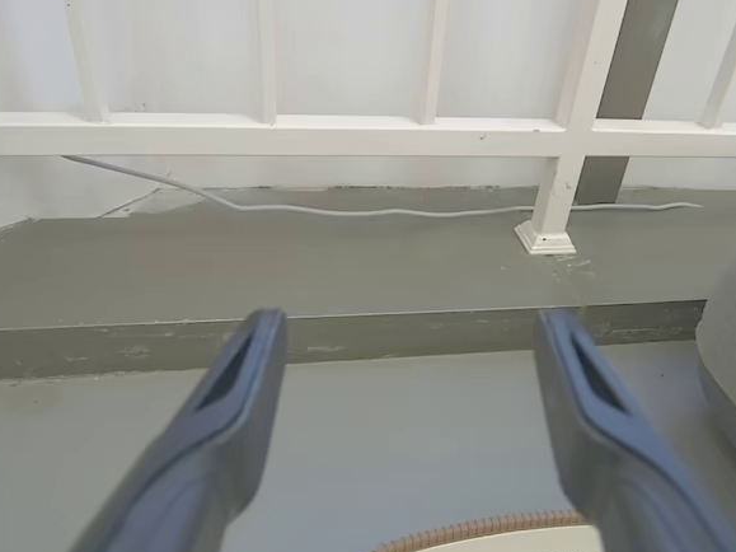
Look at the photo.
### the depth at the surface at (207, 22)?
894 mm

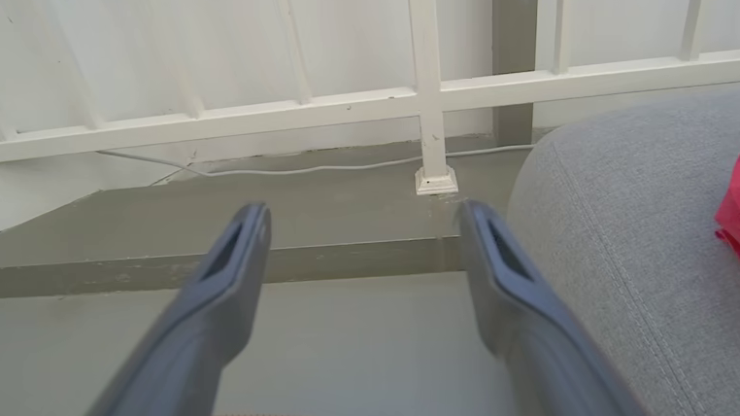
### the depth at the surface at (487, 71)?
967 mm

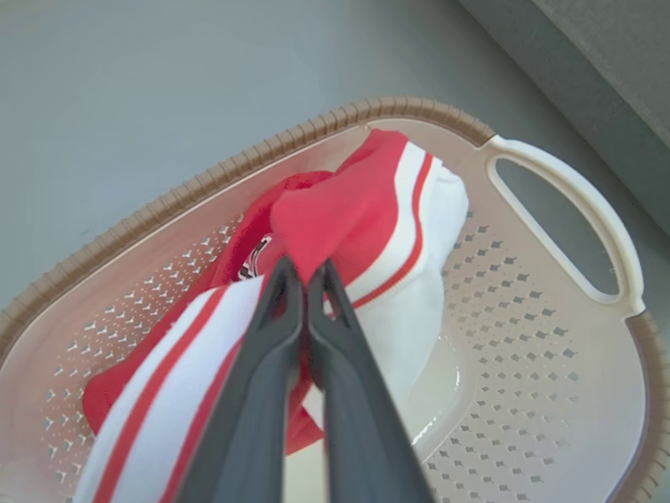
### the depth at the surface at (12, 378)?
148 mm

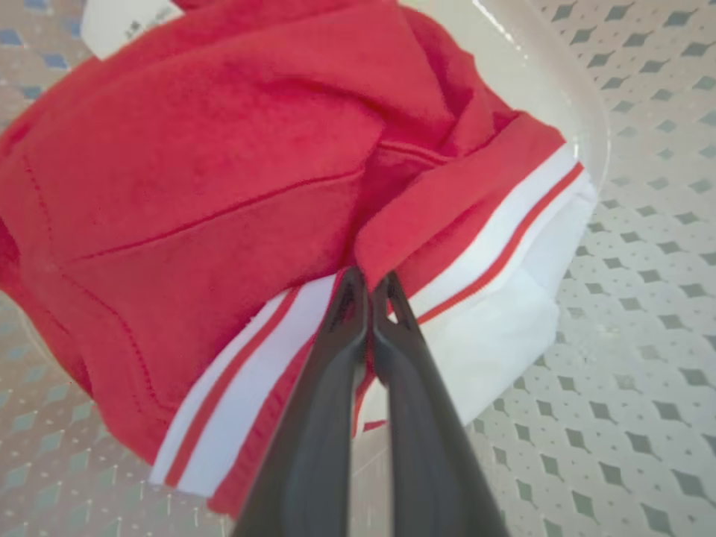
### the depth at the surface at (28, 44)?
93 mm

